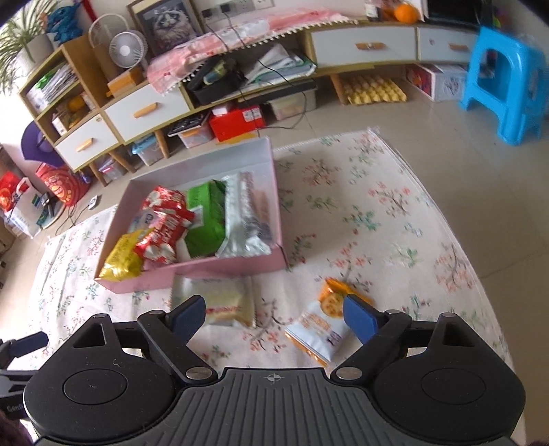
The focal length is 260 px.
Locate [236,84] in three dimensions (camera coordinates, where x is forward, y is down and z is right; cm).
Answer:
(88.0, -60.5, -15.3)

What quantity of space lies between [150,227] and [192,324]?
257 millimetres

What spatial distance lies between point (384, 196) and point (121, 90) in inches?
42.46

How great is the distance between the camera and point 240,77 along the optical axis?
0.892m

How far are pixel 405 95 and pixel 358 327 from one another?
1.211 m

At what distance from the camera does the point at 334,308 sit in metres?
0.219

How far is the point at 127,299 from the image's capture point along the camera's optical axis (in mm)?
293

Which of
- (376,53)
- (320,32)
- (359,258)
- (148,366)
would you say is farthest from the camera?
(376,53)

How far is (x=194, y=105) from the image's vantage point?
932 mm

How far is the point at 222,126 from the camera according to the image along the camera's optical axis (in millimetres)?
1014

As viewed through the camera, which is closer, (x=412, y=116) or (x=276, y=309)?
(x=276, y=309)

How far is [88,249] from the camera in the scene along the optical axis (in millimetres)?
380

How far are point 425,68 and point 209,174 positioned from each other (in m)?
1.160

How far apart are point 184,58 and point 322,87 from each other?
63.3 centimetres

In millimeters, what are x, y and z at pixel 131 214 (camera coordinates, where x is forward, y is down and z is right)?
(369, -37, -233)

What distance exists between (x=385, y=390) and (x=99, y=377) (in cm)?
7.0

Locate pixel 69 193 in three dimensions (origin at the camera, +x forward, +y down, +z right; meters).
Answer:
(1.157, -0.261, -1.233)

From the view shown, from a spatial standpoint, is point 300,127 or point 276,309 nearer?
point 276,309

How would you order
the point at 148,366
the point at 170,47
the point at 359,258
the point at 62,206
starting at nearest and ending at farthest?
the point at 148,366, the point at 359,258, the point at 170,47, the point at 62,206

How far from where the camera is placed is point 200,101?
0.910m

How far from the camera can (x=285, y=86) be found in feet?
2.964

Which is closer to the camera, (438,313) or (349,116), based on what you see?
(438,313)

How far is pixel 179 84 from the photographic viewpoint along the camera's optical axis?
0.831 metres
